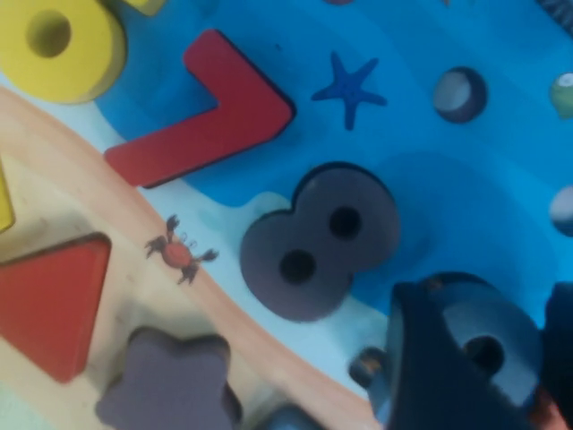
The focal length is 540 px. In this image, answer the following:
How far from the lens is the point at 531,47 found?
0.13 m

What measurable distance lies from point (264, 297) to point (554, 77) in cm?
8.8

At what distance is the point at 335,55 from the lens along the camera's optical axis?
132 millimetres

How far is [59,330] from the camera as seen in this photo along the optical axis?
137mm

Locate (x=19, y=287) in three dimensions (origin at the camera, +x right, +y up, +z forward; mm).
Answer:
(-64, -16, 135)

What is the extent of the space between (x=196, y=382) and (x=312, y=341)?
1.23 inches

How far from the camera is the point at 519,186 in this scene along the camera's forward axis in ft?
0.44

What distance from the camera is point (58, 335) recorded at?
0.14 meters

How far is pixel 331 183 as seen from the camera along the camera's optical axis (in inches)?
5.08

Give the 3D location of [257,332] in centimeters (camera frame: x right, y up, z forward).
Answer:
(-0.6, -2.9, 14.0)

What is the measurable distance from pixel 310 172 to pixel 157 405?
0.07 m

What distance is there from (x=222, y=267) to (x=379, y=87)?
0.195 feet

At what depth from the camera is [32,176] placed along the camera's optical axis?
135 mm

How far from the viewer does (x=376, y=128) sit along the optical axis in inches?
5.27

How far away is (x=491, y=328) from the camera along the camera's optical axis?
0.12 m

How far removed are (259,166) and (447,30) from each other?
0.182 feet

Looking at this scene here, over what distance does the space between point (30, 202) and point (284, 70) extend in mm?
71

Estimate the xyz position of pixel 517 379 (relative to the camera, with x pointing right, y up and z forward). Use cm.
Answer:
(5.2, -3.5, 11.9)
